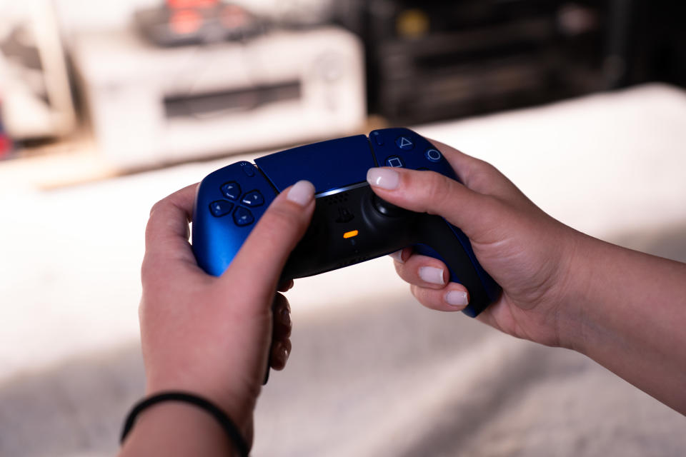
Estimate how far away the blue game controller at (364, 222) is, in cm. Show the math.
Edges: (191, 240), (500, 288)
Real size ~ 28.9 cm
Apparent size = sqrt((500 - 191)**2 + (288 - 240)**2) = 313 px
Focal length ~ 610 px
Distance from the camera = focal length * real size / apparent size = 610 * 28.9 / 313 = 56.3 cm
